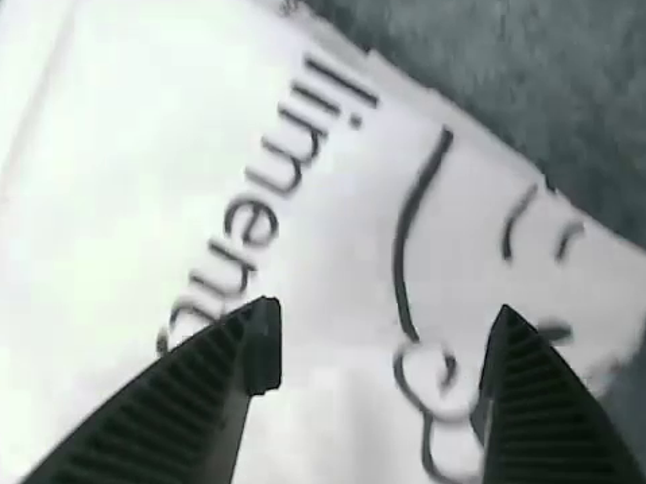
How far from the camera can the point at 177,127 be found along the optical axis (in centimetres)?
15.6

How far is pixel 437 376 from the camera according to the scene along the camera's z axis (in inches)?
6.89

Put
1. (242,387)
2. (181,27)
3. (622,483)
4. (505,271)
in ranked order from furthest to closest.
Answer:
(505,271), (181,27), (242,387), (622,483)

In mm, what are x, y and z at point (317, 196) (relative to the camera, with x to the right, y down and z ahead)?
(-1, -12, 162)

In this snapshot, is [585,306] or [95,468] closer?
[95,468]

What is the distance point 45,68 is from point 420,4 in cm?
9.7

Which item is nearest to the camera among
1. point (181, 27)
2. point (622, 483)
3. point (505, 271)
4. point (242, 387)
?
point (622, 483)

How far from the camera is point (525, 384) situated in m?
0.10

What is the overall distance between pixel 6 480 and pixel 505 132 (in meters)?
0.17

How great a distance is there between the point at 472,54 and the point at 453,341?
0.08 meters

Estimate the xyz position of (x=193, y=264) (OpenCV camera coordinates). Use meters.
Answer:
(-0.035, 0.006, 0.164)

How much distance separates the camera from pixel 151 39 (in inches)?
5.90

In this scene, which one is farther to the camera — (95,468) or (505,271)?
(505,271)

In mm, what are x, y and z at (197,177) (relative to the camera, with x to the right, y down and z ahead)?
(-33, -17, 159)

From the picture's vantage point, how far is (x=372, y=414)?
0.18 meters

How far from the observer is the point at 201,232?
0.533 feet

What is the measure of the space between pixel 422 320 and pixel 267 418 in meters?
0.05

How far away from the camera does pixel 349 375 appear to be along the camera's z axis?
0.572ft

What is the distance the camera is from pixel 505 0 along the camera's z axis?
0.16 meters

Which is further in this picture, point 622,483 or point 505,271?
point 505,271

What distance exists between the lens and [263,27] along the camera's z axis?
150mm

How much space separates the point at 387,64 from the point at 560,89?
47 mm

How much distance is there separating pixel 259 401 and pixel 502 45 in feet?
0.39
